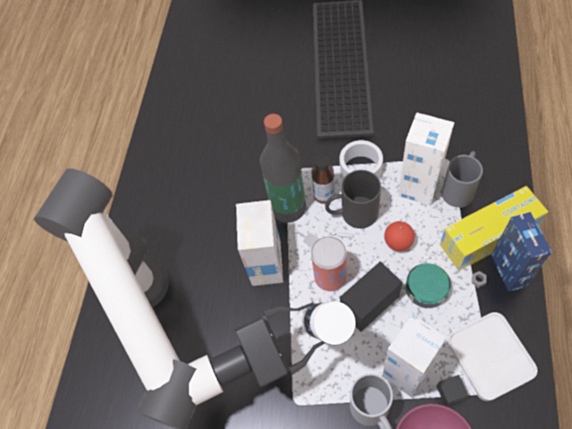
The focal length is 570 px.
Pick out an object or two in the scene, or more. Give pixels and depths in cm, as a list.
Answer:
- box (372, 295): 104.3 cm
- bottle (323, 179): 115.3 cm

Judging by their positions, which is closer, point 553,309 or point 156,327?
point 156,327

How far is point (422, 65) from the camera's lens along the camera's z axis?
4.590 ft

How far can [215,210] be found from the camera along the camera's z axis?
1.256 meters

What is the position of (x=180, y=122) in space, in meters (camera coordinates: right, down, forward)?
(-0.251, -0.219, 1.382)

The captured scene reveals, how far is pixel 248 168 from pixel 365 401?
0.568 m

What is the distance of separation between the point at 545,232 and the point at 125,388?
169.0 centimetres

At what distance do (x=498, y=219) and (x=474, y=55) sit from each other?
505 millimetres

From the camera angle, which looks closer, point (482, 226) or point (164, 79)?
point (482, 226)

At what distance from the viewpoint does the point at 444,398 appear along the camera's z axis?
0.995 meters

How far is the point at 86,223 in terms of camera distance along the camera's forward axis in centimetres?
86.9

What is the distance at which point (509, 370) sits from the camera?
1030 mm

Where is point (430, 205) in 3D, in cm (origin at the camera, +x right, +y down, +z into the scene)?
(30.7, -2.0, 120.7)

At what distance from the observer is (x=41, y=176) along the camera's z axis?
2.497 metres

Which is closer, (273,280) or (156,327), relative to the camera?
(156,327)

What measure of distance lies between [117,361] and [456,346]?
0.645m

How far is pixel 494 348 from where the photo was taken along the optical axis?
1052 millimetres

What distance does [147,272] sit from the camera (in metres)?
1.123
